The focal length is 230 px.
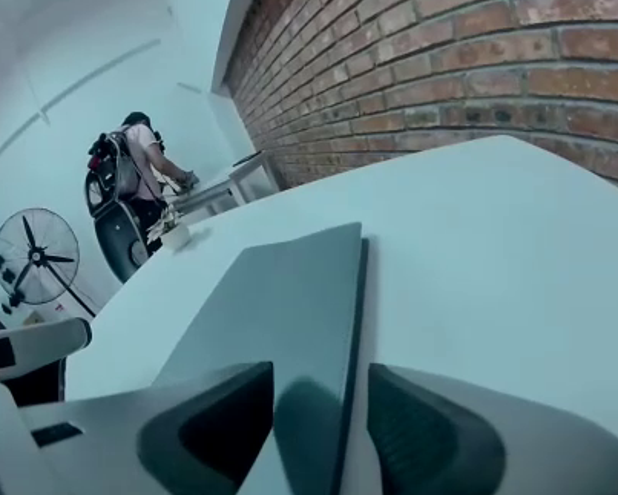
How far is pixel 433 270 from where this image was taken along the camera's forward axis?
0.155 m

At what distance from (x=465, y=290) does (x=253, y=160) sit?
5.252 feet

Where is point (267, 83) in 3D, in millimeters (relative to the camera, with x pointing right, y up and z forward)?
(-227, 864, 1068)

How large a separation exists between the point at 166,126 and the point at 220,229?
2002 mm

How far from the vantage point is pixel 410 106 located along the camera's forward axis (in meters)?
0.477

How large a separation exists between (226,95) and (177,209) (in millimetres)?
1172

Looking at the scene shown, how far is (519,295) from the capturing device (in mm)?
107

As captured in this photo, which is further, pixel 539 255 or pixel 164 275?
pixel 164 275

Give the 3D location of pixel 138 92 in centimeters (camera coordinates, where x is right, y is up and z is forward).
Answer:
(-151.1, 135.8, 156.7)

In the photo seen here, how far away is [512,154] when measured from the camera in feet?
0.817

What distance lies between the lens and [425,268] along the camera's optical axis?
15.9 centimetres

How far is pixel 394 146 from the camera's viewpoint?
59.9 cm

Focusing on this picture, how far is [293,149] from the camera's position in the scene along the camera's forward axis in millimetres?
1260

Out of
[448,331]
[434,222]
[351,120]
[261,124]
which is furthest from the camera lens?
[261,124]

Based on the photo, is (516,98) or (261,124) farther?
(261,124)

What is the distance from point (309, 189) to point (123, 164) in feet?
3.575

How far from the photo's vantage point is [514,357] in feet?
0.277

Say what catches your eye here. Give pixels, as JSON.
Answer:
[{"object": "notebook", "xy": [279, 313]}]
